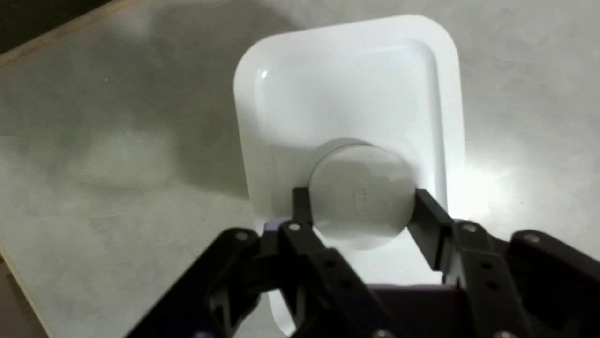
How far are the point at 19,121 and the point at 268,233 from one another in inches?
14.73

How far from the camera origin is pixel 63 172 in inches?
14.65

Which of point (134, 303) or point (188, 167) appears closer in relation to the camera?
point (188, 167)

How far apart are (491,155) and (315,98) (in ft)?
0.828

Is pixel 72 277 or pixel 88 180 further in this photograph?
pixel 72 277

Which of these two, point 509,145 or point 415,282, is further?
point 509,145

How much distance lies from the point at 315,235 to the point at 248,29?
10.50 inches

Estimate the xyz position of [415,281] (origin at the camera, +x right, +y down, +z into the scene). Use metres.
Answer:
(0.061, 0.060, 0.185)

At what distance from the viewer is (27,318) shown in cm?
44.1

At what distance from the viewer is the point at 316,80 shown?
6.57 inches

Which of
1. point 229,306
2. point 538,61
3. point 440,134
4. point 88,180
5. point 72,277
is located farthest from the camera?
point 72,277

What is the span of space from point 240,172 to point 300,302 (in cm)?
26.4

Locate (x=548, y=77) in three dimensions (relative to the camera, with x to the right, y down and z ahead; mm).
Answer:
(234, -88, 325)

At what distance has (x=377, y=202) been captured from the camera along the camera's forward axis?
16.5 centimetres

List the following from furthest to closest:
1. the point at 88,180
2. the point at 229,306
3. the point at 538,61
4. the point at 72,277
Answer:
the point at 72,277, the point at 88,180, the point at 538,61, the point at 229,306

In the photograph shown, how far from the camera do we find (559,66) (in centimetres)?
32.3

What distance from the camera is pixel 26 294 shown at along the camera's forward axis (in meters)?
0.411

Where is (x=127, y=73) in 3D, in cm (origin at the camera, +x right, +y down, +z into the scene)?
(-17.3, -9.7, 34.3)

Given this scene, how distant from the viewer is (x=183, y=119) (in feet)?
1.148

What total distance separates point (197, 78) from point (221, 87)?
0.080 feet

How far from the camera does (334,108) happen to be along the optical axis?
17.0cm

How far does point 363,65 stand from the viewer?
0.538 feet

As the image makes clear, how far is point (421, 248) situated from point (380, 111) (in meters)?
0.067
